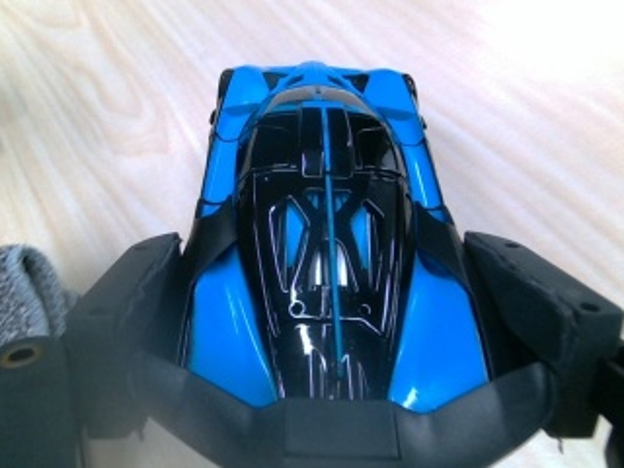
Operator: Seen from the camera, which is farther off, pixel [143, 164] or pixel [186, 63]? Answer in a sentence.
Robot: That would be pixel [186, 63].
Operator: Which is closer to the camera if you compare pixel [275, 205] and pixel [188, 26]? Answer in a sentence.
Robot: Pixel [275, 205] is the nearer one.
Operator: Let me know the depth of pixel [53, 36]. Tell me briefly.
Robot: 246 millimeters from the camera.
Operator: Guess how far pixel [172, 158] is from the lens. Tell me briefly.
Robot: Maybe 196 millimeters.
Operator: Depth estimate for pixel [623, 416], please. Tell me briefly.
Robot: 66 millimeters from the camera.
